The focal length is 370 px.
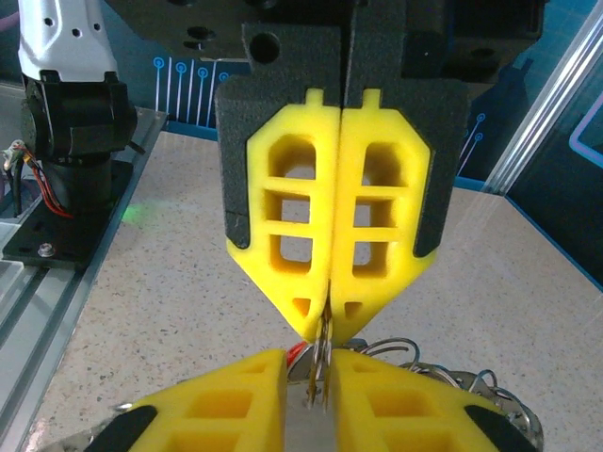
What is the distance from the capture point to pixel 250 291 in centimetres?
37.8

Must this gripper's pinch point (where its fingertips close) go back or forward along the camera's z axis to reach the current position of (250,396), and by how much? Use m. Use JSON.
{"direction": "back", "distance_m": 0.024}

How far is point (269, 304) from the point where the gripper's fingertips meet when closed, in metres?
0.28

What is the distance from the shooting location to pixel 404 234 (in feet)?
0.28

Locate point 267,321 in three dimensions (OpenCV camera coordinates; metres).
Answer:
(-0.034, 0.088, 0.353)

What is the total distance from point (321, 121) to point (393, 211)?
0.088ft

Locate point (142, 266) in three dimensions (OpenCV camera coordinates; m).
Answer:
(-0.160, 0.036, 0.367)

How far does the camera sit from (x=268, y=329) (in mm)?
347

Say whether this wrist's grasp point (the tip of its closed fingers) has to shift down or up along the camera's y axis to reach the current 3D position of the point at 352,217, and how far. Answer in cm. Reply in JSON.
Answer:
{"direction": "up", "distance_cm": 3.8}

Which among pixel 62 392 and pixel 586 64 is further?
pixel 586 64

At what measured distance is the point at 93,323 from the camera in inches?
11.95

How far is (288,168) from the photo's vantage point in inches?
3.54

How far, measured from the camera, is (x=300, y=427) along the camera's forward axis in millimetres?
278

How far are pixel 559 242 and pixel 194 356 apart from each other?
70.7 centimetres

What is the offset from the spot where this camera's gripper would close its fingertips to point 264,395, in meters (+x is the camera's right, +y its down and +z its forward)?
(-0.008, -0.004, -0.026)

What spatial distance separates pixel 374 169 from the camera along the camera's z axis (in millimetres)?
94

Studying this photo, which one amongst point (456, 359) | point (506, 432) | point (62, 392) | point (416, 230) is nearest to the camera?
point (506, 432)

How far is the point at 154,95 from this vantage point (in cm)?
65.2

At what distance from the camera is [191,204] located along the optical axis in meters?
0.47

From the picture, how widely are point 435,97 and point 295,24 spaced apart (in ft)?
0.10

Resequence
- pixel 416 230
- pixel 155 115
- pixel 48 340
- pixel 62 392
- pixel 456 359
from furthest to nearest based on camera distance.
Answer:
pixel 155 115, pixel 456 359, pixel 48 340, pixel 62 392, pixel 416 230

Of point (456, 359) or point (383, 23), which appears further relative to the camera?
point (456, 359)

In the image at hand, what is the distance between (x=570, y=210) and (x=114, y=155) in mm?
788

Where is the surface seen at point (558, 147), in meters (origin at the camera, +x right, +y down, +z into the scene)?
(0.509, -0.165, 0.728)

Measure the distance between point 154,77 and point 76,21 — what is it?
36.0 cm

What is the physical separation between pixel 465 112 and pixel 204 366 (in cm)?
28.6

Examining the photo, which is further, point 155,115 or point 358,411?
point 155,115
